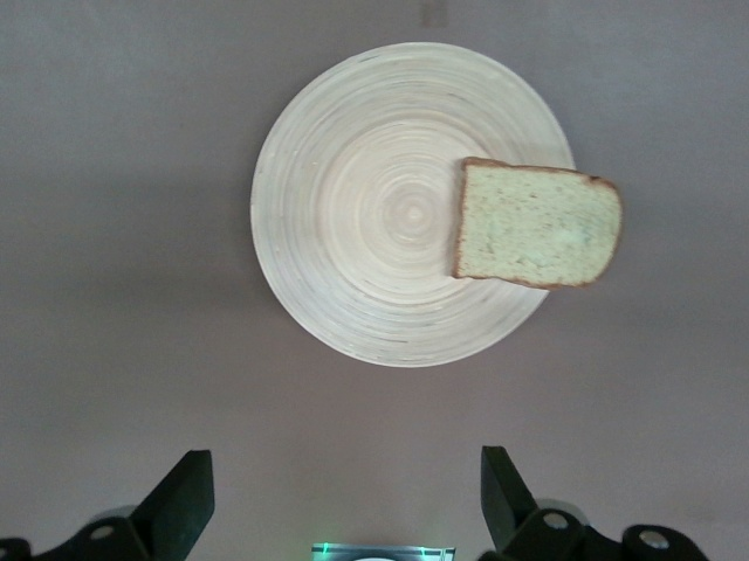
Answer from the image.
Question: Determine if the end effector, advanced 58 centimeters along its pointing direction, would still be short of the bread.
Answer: No.

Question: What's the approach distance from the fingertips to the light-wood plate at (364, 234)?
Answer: 30.1 centimeters.

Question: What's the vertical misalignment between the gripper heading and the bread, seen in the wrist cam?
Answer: 9.5 centimeters up.

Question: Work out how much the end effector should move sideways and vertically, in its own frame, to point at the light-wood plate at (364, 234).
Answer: 0.4 centimeters left, then 8.8 centimeters up.

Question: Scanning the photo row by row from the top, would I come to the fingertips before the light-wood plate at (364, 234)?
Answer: No.

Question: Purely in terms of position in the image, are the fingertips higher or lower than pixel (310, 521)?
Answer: Higher.

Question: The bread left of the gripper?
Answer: No.

